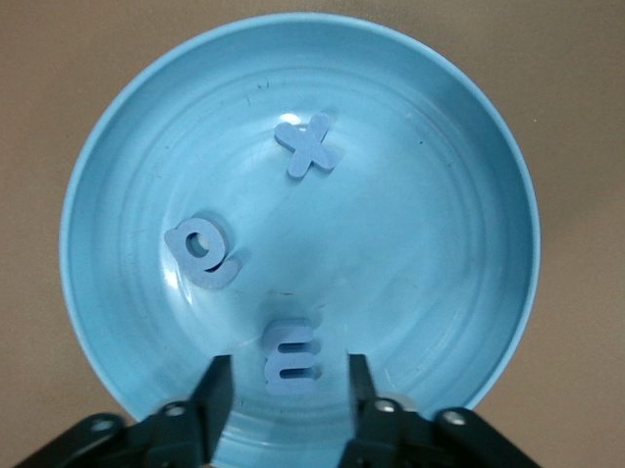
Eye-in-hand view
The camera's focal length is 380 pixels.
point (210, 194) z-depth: 17.1 centimeters.
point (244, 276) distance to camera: 17.8 centimeters.
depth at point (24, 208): 17.4 centimeters.
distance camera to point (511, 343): 16.5 centimeters.
